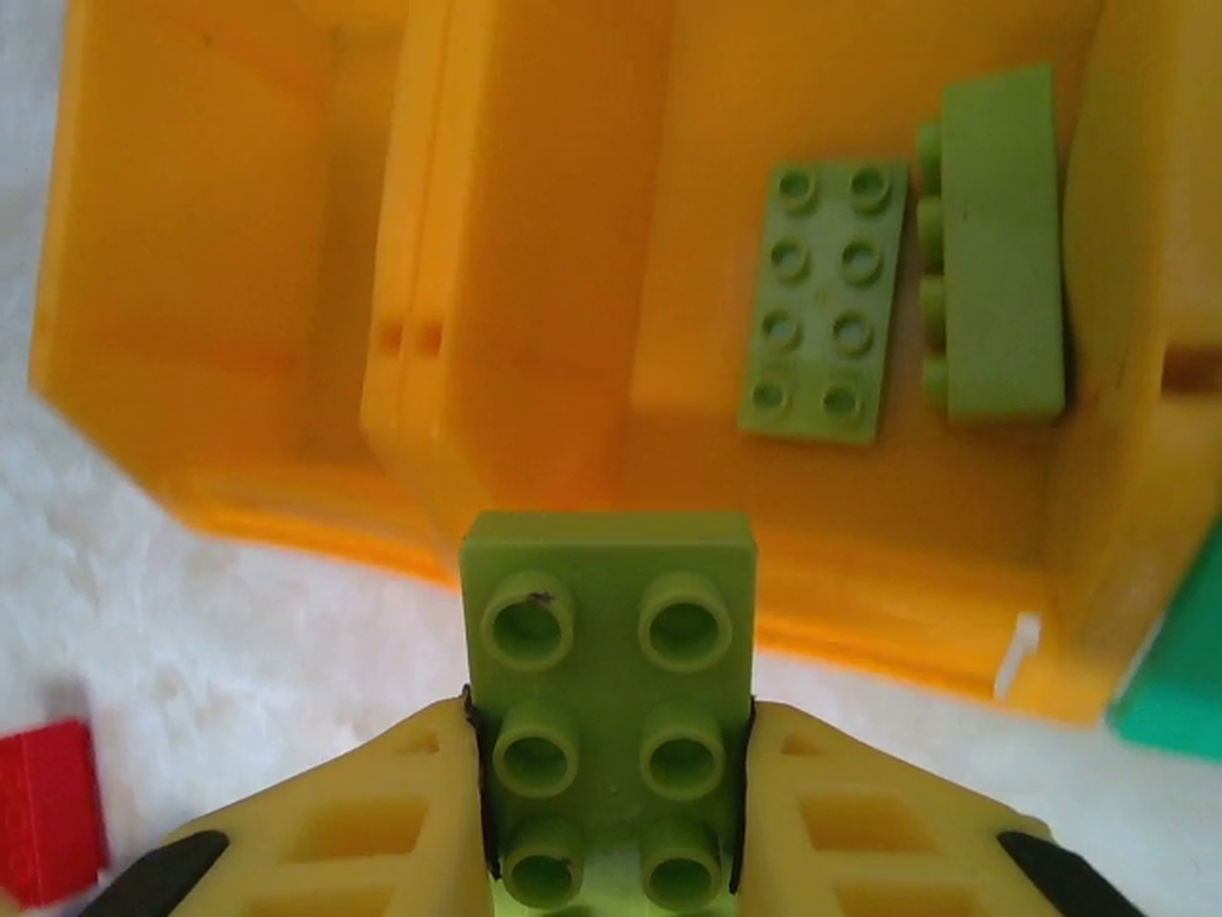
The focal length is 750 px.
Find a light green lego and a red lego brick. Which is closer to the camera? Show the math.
Light green lego: at (833, 224), depth ≈ 16.9 cm
Red lego brick: at (52, 835), depth ≈ 27.8 cm
Depths: 16.9 < 27.8
Answer: light green lego
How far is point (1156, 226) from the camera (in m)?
0.09
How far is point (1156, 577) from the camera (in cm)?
9.9
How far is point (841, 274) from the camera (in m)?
0.17
